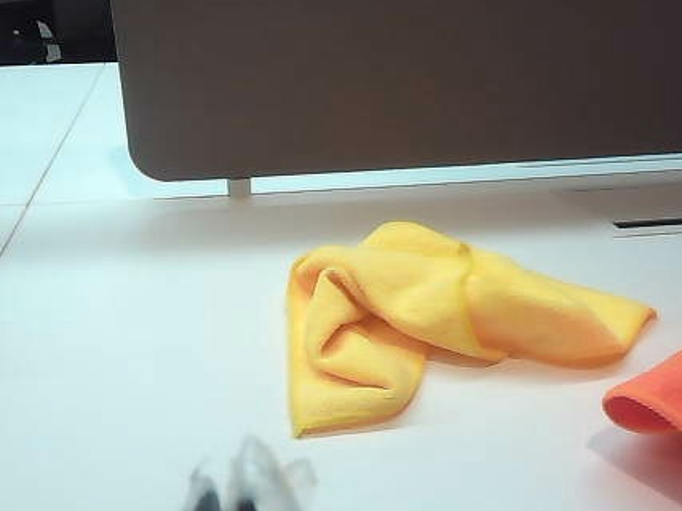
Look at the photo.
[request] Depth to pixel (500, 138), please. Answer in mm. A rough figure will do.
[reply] 718
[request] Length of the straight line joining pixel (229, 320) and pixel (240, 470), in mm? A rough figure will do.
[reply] 146
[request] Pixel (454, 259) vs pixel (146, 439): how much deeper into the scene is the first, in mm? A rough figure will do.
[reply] 110
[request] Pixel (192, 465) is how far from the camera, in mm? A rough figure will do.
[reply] 360
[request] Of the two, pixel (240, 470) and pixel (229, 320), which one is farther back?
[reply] pixel (229, 320)
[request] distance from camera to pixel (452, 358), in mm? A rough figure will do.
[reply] 452
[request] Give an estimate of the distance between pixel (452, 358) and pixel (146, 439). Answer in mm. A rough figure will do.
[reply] 189
